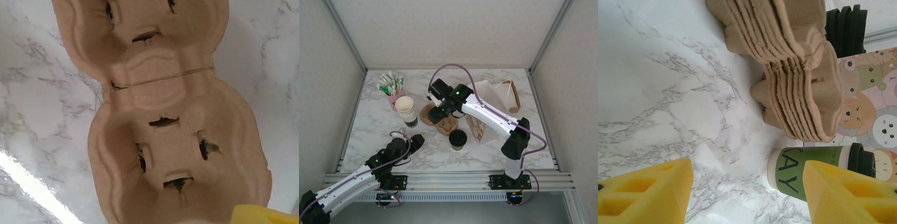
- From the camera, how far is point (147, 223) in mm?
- The camera's distance to point (147, 223) comes out to 221 millimeters.
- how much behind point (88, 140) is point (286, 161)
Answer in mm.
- From the camera, point (286, 161) is more distant than point (88, 140) by 92 millimeters.
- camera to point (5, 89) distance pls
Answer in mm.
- Point (5, 89) lies at roughly 282 millimeters from the camera.
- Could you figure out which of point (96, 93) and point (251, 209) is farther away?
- When point (96, 93) and point (251, 209) are compared by camera distance, the farther is point (96, 93).
